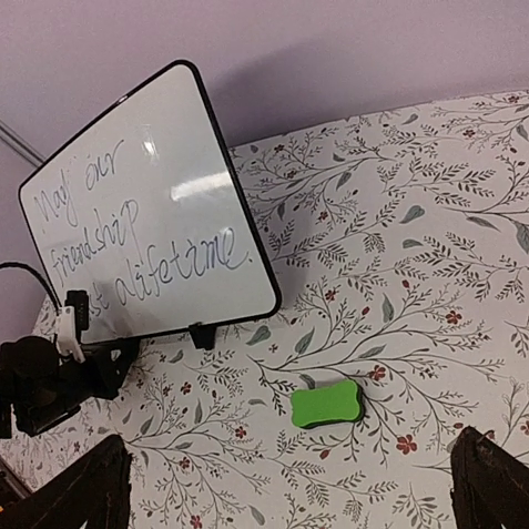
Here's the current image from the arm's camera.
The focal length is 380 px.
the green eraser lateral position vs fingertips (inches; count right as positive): +1.8
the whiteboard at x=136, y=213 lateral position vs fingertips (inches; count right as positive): -6.9
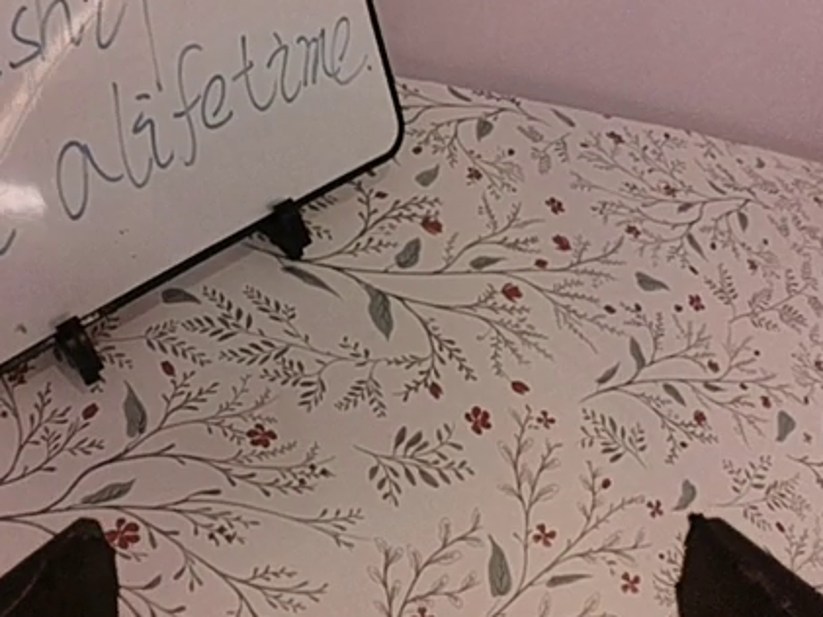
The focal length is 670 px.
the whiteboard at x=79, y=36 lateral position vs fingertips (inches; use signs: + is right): -6.5
